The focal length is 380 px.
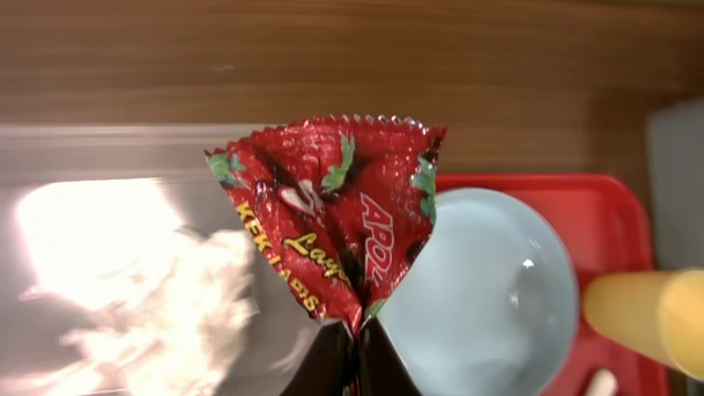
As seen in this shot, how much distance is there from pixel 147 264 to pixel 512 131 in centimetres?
32.9

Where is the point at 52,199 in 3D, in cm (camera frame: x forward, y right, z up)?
(28.2, -22.5, -0.1)

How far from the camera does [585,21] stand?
1.263ft

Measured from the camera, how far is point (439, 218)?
0.327m

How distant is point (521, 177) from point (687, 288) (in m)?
0.142

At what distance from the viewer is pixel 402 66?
34.5cm

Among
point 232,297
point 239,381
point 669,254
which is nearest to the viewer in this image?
point 232,297

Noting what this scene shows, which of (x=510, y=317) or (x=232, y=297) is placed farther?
(x=510, y=317)

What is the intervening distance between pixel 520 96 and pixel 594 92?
0.280 feet

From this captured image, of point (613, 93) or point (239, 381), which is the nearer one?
point (239, 381)

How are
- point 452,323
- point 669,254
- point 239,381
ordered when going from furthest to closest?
1. point 669,254
2. point 452,323
3. point 239,381

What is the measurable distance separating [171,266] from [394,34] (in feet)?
0.896

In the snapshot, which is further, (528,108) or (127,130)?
(528,108)

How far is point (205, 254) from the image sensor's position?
0.266 m

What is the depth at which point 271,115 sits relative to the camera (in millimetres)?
319

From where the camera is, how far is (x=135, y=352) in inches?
9.39

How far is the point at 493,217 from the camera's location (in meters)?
0.334

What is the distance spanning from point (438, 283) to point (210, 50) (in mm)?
277

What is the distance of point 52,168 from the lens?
284mm

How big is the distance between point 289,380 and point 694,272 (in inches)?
12.27

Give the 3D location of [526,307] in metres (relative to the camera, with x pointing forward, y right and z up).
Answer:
(0.330, 0.155, -0.097)

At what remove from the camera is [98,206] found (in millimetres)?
287

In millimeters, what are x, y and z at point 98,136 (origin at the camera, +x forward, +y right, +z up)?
(295, -199, 49)
